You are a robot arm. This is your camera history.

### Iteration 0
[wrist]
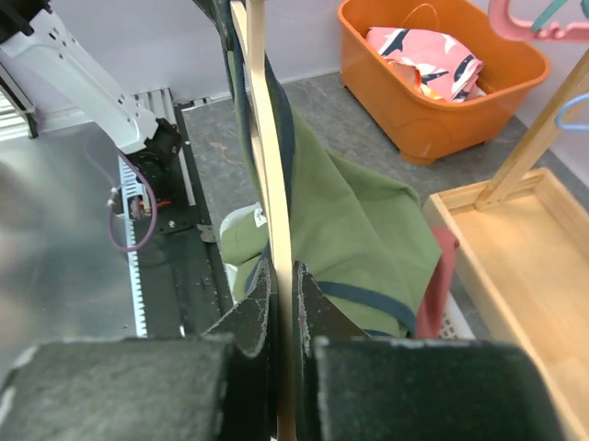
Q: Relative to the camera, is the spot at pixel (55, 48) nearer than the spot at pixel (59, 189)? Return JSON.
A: {"answer": true}
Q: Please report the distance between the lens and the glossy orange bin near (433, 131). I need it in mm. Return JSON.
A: {"answer_mm": 629}

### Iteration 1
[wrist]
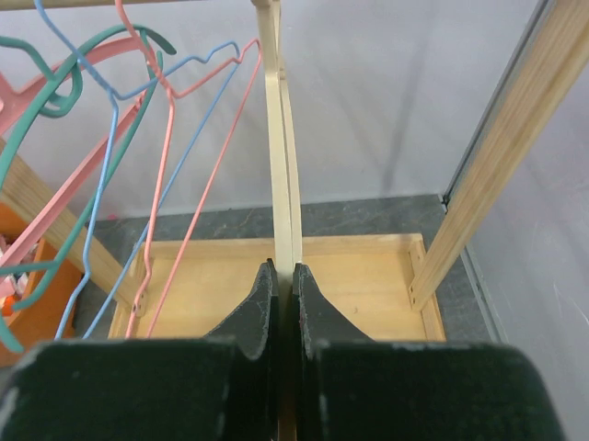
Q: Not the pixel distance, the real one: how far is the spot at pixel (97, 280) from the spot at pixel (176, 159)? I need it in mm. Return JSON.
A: {"answer_mm": 274}
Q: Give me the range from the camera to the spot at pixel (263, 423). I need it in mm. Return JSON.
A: {"answer_mm": 65}
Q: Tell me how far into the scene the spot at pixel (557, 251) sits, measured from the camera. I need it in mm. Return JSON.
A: {"answer_mm": 525}
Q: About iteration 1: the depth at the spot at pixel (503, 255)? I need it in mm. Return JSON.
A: {"answer_mm": 664}
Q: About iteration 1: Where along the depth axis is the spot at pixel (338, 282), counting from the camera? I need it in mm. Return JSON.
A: {"answer_mm": 701}
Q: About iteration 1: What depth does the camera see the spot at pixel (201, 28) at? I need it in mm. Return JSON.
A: {"answer_mm": 499}
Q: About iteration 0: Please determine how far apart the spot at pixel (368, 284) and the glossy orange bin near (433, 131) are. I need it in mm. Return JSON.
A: {"answer_mm": 384}
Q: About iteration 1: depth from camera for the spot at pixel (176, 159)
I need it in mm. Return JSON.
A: {"answer_mm": 703}
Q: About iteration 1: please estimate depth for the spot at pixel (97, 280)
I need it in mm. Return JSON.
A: {"answer_mm": 545}
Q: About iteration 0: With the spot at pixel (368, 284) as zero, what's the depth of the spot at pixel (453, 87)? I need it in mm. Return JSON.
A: {"answer_mm": 338}
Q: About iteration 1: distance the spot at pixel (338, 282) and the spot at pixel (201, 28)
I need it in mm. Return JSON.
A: {"answer_mm": 490}
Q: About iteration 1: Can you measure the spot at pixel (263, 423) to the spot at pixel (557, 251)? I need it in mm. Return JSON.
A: {"answer_mm": 607}
